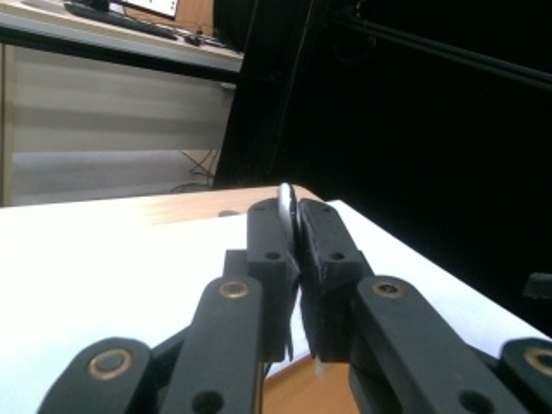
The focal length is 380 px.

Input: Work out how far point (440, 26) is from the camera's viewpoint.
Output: 47 inches
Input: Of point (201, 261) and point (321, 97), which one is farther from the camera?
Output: point (321, 97)
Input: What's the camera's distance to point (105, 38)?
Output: 41 inches
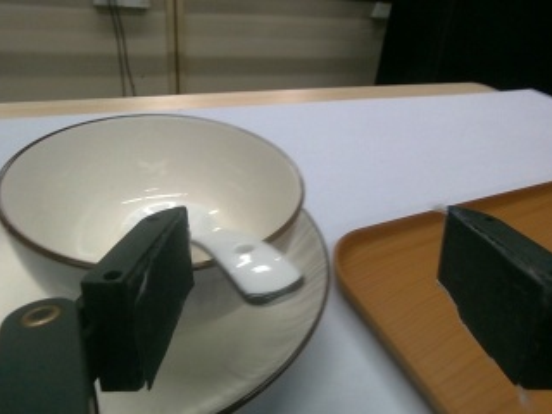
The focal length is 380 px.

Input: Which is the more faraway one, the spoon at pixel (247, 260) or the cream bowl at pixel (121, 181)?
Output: the cream bowl
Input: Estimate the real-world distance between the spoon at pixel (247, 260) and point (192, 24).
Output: 56 inches
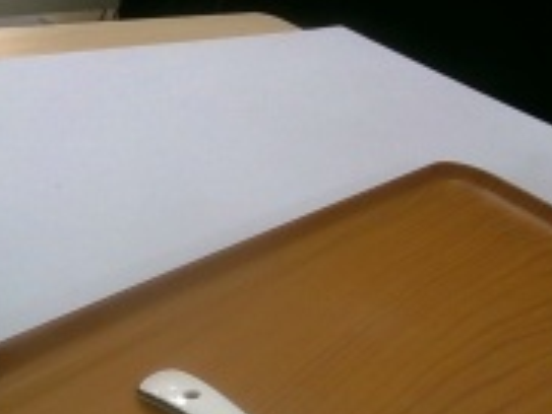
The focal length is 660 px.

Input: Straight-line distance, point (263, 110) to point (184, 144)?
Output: 4 inches
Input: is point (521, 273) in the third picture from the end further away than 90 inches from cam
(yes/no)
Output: no
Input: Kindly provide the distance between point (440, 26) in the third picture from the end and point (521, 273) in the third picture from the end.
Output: 31 inches
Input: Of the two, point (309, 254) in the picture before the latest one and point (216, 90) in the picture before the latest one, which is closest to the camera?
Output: point (309, 254) in the picture before the latest one
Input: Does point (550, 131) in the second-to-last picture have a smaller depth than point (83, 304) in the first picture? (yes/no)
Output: no
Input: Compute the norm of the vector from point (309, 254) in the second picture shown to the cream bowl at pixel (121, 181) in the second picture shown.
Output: 4 inches
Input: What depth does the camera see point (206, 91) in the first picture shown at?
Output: 67 inches
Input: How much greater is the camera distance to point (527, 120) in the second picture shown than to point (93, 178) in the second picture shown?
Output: 13 inches
